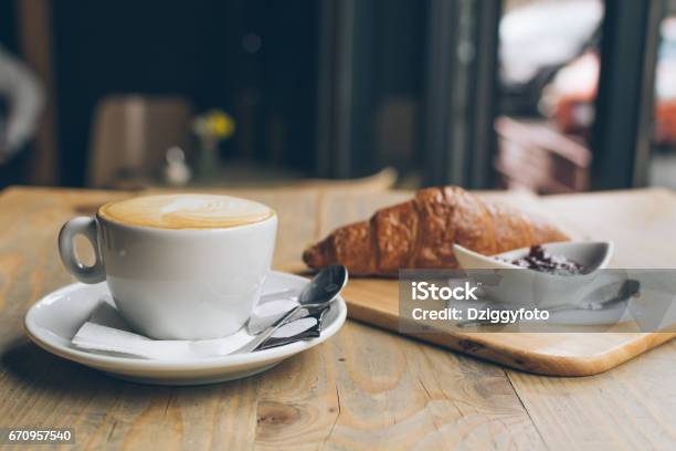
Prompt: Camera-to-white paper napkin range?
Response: Along the camera's viewing axis, the white paper napkin is 58.0 centimetres out.

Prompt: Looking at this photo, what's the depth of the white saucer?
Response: From where the picture was taken, the white saucer is about 55.5 centimetres away.

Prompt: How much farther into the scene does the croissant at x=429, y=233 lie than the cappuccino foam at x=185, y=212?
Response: How much farther the croissant at x=429, y=233 is than the cappuccino foam at x=185, y=212 from the camera: 16.6 centimetres.

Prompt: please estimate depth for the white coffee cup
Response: The range from the camera to the white coffee cup is 58.2 centimetres.

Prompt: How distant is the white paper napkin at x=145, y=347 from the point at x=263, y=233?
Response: As the crow flies, the point at x=263, y=233 to the white paper napkin at x=145, y=347 is 8.2 centimetres.

